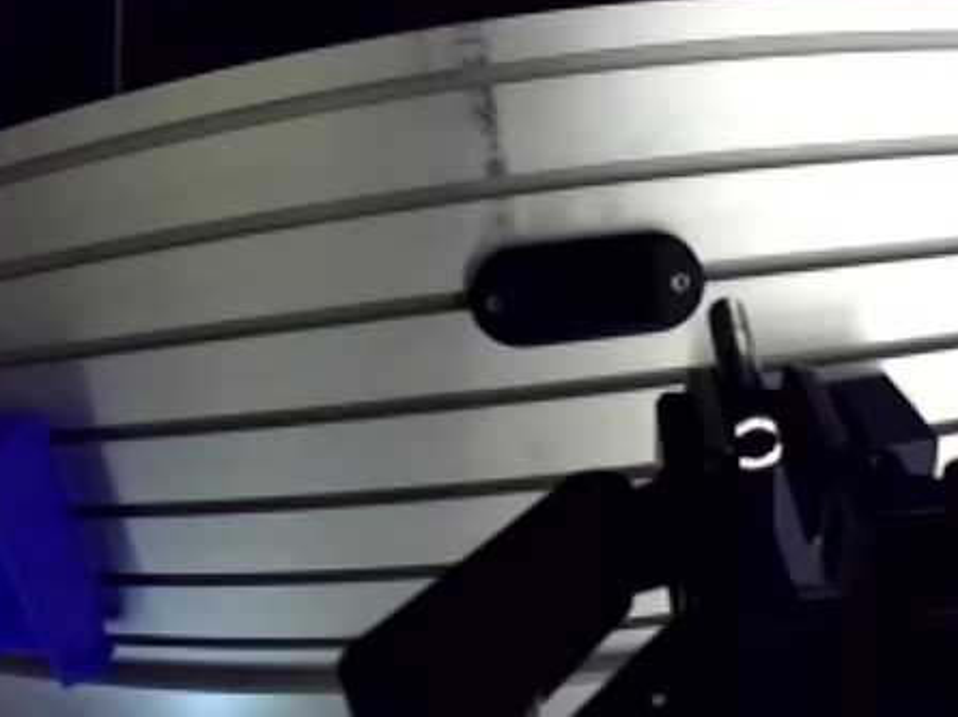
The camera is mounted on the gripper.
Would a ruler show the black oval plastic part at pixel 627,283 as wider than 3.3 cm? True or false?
True
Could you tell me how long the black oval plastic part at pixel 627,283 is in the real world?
Around 10.3 cm
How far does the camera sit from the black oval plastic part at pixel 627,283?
Around 36.6 cm
